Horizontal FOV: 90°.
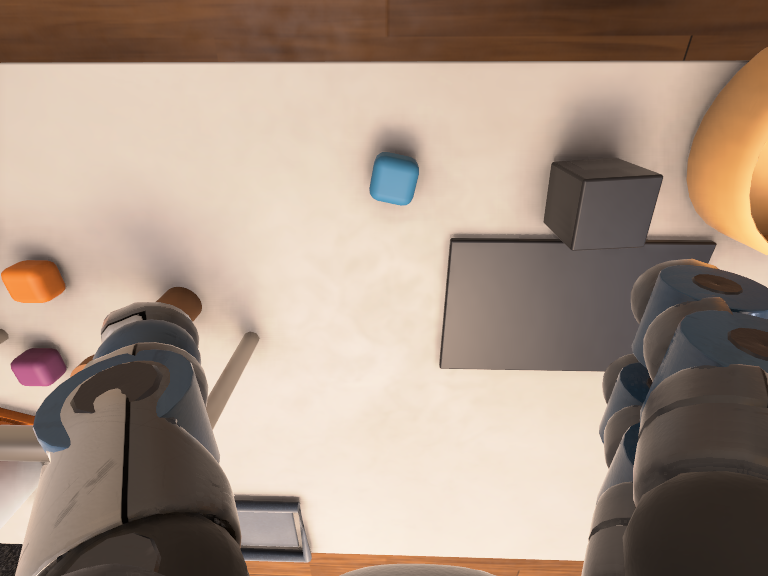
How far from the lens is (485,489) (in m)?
0.494

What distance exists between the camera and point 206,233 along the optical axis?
334 millimetres

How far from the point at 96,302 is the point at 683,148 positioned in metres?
0.525

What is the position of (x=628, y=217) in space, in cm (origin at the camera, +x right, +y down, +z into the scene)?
(16.3, -4.7, 25.5)

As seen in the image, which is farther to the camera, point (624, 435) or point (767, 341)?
point (624, 435)

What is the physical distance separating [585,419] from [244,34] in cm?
103.3

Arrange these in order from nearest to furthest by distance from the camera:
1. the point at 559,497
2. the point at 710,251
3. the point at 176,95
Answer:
the point at 176,95
the point at 710,251
the point at 559,497

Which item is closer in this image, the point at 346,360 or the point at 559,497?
the point at 346,360

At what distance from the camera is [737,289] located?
82 mm

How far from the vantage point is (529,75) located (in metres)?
0.269

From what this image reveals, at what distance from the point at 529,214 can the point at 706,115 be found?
133 mm

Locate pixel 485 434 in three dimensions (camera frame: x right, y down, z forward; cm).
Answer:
(11.8, 17.0, 44.5)

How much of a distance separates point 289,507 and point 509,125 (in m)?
0.512

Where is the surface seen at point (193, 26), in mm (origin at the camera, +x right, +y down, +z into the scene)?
(-442, -607, 891)

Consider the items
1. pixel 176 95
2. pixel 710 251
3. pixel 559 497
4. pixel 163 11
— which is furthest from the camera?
pixel 163 11

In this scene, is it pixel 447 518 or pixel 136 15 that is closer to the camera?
pixel 447 518

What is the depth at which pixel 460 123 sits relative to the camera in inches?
11.24

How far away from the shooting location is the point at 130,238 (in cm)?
33.8

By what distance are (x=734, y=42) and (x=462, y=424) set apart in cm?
110.0

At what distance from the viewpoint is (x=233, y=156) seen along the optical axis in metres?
0.302

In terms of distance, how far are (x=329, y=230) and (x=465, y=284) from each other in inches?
5.06

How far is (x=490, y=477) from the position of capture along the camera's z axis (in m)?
0.482

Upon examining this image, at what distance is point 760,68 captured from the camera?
0.247 meters
